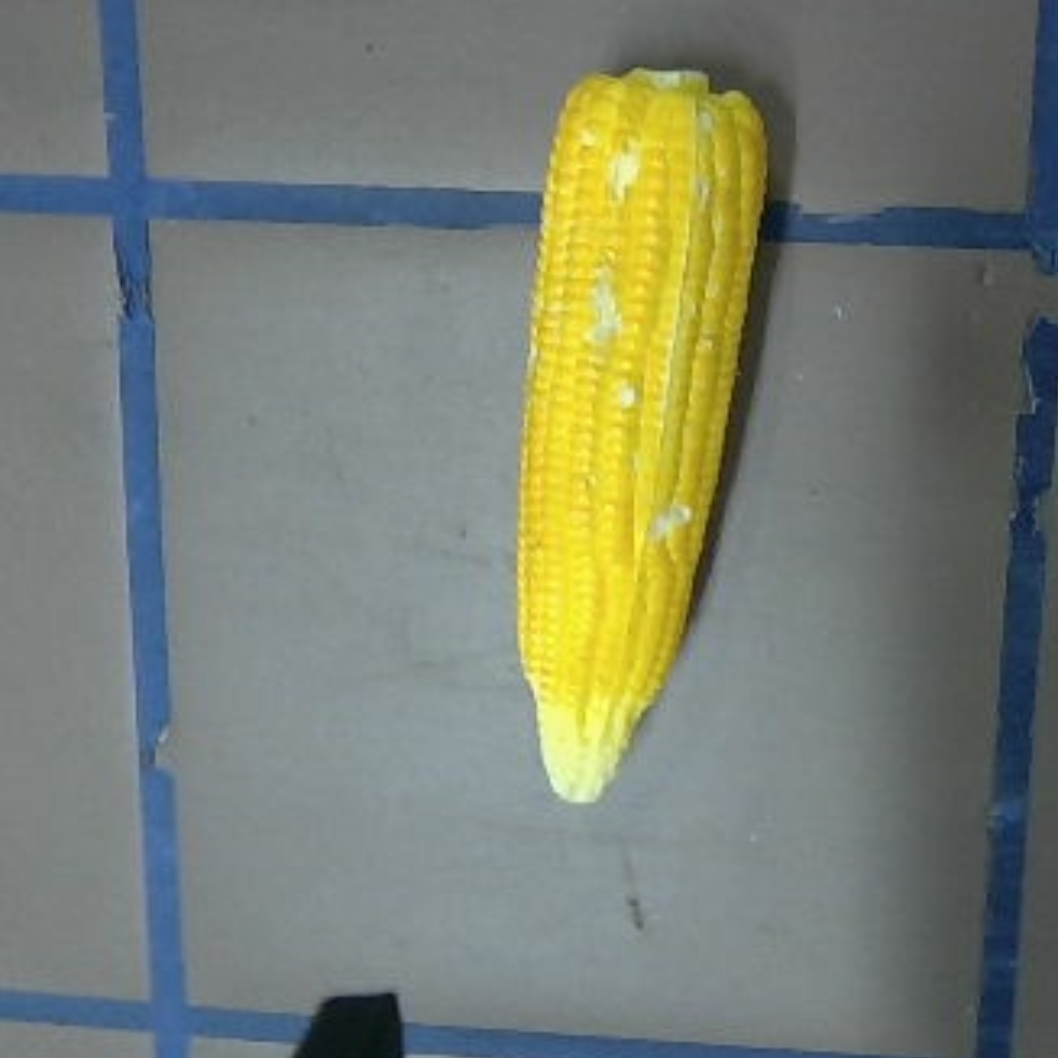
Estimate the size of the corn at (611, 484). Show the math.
True span ~ 18.4 cm
Opposite edges: (567, 797), (671, 73)
Apparent span = sqrt((671 - 567)**2 + (797 - 73)**2) = 731 px
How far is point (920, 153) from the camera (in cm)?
37.4
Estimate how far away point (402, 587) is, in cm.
40.8
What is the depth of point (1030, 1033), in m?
0.422
